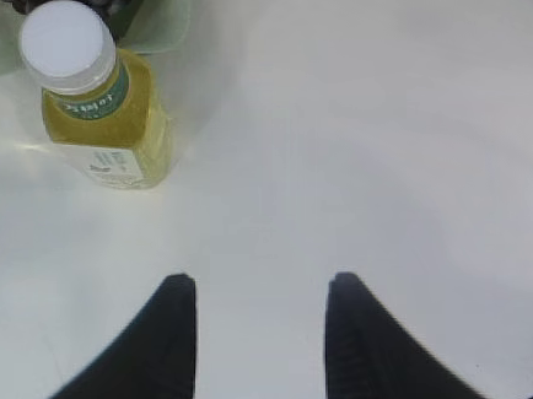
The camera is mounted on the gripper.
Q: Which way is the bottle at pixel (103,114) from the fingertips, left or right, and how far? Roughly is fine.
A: left by 8 cm
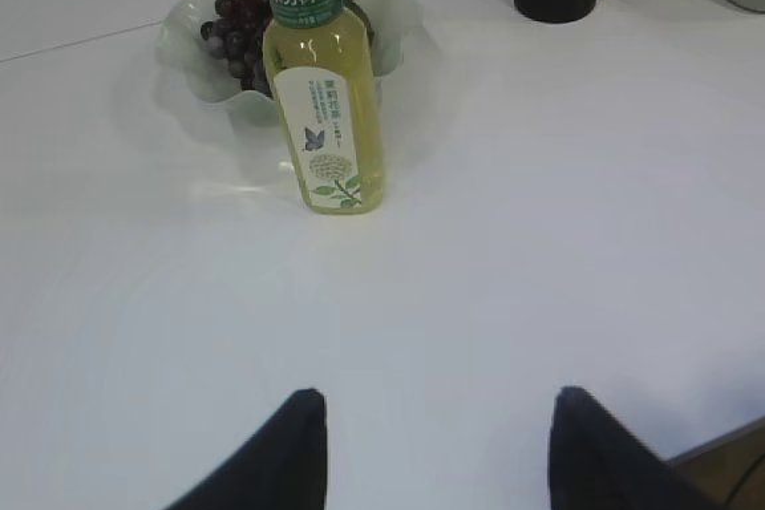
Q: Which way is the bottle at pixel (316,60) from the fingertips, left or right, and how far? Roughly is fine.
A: left by 7 cm
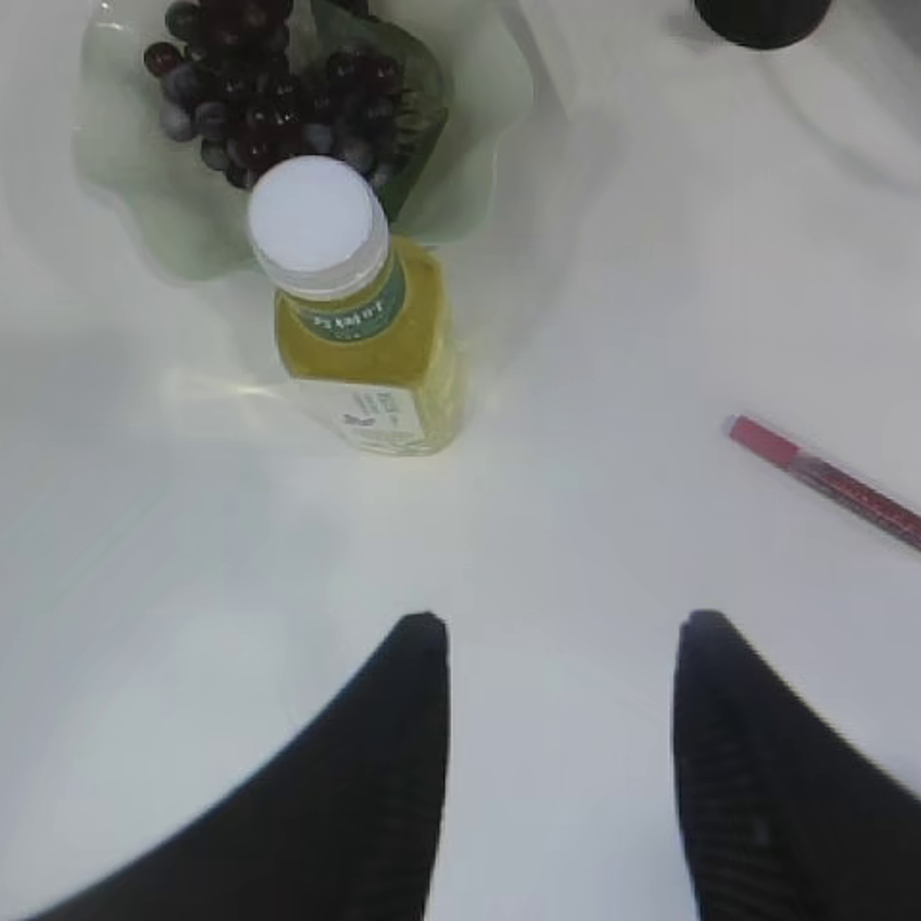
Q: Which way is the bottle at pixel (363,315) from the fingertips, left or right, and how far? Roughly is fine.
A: left by 7 cm
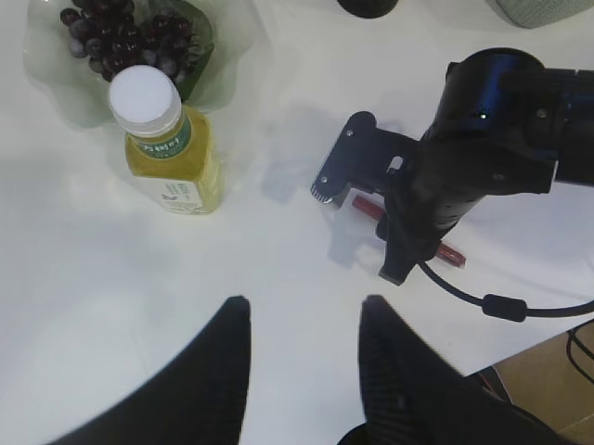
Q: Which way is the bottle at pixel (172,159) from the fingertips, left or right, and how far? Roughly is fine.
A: left by 9 cm
